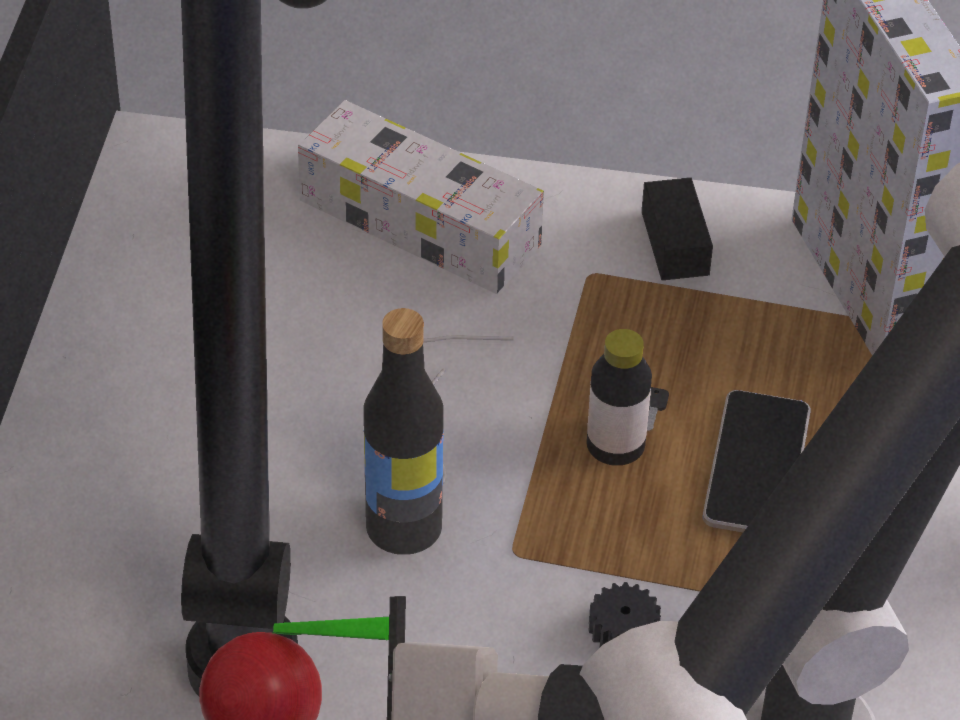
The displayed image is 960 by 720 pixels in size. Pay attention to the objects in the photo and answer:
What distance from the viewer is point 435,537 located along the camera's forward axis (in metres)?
2.10

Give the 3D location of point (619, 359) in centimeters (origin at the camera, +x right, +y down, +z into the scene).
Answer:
(10.8, 0.0, 207.4)

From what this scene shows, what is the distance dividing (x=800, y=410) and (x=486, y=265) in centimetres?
29.3

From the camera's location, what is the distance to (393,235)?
2309mm

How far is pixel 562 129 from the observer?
3.33 m

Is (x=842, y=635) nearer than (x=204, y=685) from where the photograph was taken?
No

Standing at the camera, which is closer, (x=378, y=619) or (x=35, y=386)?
(x=378, y=619)

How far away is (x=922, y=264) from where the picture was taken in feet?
7.06

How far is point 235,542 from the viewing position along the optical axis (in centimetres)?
187.8

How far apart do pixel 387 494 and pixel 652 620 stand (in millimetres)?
222

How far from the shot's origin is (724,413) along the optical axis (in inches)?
85.91

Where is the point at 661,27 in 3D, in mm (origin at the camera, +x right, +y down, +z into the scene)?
(234, -428, 3461)

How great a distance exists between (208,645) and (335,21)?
5.283ft

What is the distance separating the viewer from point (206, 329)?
1.77 metres

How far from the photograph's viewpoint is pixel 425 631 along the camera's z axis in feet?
6.69

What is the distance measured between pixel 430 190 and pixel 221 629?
49.4cm

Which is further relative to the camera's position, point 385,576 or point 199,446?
point 385,576
